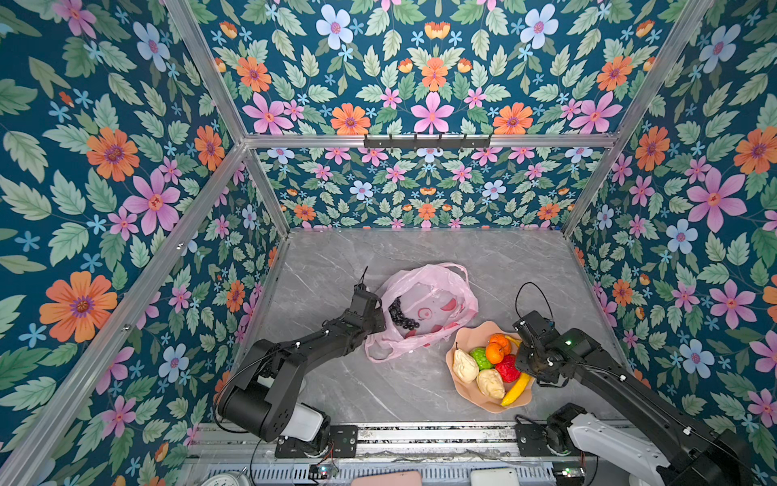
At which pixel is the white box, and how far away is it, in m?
(505, 475), 0.689 m
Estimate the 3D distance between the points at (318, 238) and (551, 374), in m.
0.949
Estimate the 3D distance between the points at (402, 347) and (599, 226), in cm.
83.7
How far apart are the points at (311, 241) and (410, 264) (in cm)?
41.9
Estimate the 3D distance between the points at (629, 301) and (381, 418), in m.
0.834
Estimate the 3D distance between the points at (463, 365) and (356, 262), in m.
0.553
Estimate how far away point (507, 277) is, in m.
1.088
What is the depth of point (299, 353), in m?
0.492
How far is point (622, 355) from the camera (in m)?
0.954
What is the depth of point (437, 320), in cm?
97.1
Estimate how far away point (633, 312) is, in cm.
91.9
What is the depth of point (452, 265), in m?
0.991
